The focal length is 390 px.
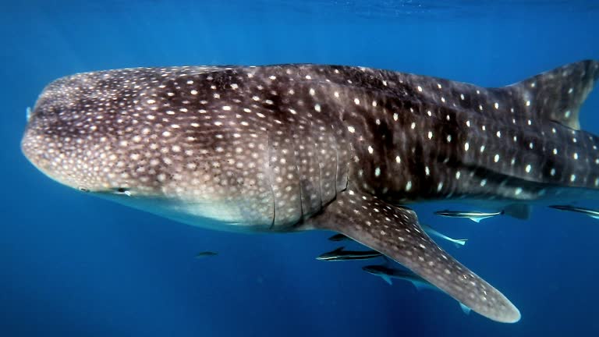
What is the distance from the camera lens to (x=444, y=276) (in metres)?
3.11

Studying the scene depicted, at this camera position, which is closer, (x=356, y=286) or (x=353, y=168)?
(x=353, y=168)

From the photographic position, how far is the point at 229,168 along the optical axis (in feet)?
10.3

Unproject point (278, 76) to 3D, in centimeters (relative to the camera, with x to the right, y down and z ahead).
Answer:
(-21, -92, 387)

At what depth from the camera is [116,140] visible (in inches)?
117

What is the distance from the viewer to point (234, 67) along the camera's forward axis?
13.2 feet

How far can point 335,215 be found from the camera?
3.56 meters

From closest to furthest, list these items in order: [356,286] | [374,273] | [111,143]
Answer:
[111,143] → [374,273] → [356,286]

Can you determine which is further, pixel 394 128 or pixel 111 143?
pixel 394 128

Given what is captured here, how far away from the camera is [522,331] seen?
50.6 ft

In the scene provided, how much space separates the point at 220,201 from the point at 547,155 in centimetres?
421

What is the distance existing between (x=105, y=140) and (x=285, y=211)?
1543mm

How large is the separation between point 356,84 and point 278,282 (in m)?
14.7

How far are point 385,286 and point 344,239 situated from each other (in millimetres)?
11545

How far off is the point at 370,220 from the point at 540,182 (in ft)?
9.57

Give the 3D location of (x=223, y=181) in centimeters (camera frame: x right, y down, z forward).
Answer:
(-61, 10, 313)

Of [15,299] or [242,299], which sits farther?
[15,299]

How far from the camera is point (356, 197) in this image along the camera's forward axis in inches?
145

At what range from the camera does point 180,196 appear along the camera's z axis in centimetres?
306

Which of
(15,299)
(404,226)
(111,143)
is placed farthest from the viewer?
(15,299)

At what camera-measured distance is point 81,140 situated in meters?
2.93

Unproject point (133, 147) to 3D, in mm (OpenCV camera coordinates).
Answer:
(-1256, -157, 2963)

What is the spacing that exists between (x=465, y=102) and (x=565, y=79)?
1687 mm
